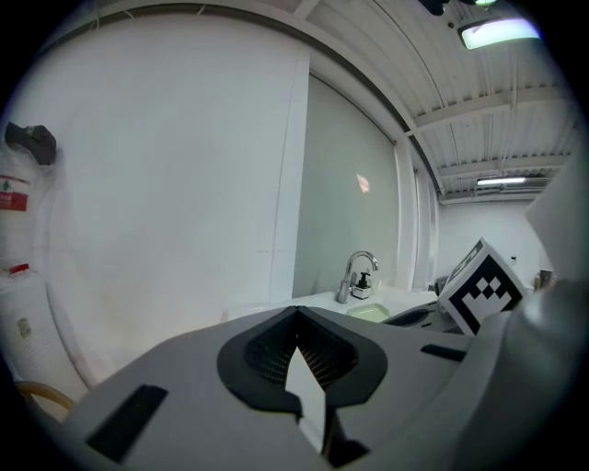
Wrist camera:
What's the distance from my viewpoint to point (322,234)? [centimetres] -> 80.4
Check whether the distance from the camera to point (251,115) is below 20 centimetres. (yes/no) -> no
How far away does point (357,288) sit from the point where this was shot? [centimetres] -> 68.1
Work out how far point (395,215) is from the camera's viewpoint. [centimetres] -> 143.7
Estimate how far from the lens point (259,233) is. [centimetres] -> 46.8
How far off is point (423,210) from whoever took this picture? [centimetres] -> 205.1
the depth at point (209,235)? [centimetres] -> 38.6
